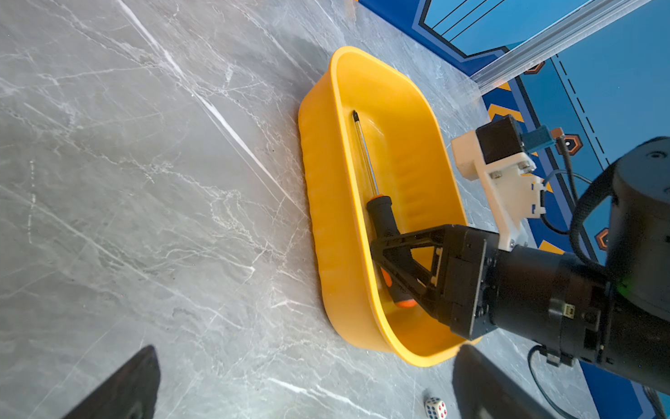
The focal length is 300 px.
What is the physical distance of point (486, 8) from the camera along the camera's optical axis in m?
0.591

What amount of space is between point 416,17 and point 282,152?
46.3 centimetres

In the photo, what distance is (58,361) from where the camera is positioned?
0.436 feet

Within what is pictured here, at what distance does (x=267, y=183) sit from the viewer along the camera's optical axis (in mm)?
240

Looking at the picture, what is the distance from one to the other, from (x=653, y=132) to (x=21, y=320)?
0.906 m

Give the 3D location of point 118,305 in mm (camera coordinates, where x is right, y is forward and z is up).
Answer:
(-114, 153, -47)

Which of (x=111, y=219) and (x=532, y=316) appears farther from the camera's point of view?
(x=532, y=316)

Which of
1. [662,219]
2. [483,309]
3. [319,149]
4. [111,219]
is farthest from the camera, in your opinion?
[319,149]

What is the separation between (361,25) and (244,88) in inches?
10.48

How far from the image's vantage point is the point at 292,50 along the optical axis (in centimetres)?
31.1

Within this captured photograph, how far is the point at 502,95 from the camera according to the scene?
789mm

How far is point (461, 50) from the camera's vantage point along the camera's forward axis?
698 mm

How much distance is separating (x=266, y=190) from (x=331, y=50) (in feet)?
0.709

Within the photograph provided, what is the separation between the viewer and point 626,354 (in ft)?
0.587

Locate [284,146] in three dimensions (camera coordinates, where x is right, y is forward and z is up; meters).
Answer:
(-0.046, 0.264, 0.052)

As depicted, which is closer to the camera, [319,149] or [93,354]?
[93,354]

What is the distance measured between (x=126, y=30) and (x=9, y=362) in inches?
7.57

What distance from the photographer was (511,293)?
214 millimetres

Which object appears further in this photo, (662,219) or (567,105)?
(567,105)

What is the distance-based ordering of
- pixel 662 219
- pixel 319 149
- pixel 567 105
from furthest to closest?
pixel 567 105, pixel 319 149, pixel 662 219

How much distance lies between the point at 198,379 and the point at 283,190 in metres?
0.135

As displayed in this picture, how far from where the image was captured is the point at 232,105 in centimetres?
23.8

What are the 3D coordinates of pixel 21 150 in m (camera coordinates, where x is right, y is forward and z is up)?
(-0.160, 0.140, 0.028)
